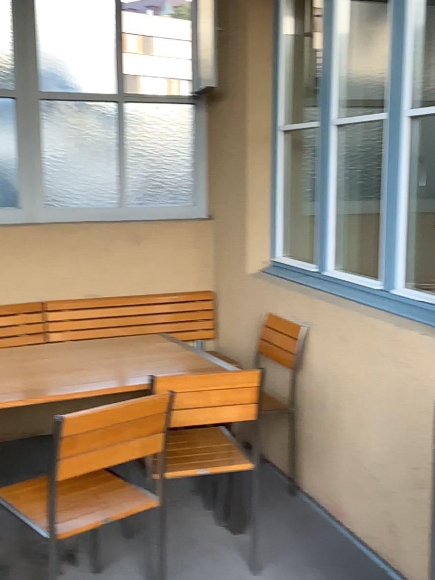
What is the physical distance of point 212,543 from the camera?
3.35m

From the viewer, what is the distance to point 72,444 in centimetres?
244

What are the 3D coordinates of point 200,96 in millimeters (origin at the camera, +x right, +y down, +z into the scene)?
(-104, -1211, 4835)

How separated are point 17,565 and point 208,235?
2465 millimetres

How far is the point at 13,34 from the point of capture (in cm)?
449

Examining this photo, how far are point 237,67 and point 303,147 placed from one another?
601 millimetres

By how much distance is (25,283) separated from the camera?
4559 millimetres

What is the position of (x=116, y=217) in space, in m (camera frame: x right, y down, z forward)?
(-0.63, -0.46, 4.86)

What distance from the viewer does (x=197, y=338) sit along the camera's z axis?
16.1ft

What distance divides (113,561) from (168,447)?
50cm

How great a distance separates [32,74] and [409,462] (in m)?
3.09

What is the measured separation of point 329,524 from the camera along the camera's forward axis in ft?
11.7

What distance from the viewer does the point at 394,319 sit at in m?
3.09

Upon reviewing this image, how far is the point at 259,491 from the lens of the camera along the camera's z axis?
390 cm

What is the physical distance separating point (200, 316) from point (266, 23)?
182cm

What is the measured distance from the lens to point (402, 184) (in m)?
3.27

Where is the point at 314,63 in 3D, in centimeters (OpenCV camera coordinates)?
(55, -128, 437)

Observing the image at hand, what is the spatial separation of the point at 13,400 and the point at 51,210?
203cm
